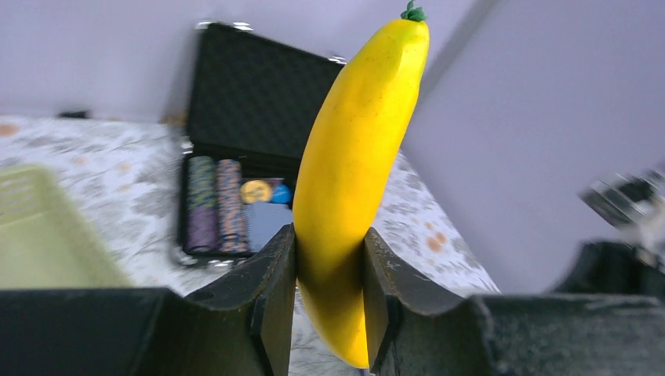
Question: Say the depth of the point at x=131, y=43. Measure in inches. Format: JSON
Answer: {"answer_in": 20.4}

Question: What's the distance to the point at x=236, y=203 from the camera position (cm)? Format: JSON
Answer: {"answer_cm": 53.3}

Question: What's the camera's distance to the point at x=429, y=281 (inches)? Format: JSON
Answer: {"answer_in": 3.4}

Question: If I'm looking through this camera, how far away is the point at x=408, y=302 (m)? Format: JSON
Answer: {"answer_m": 0.066}

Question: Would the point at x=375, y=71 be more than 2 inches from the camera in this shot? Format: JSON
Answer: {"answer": true}

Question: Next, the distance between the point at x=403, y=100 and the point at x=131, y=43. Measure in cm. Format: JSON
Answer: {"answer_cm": 56.6}

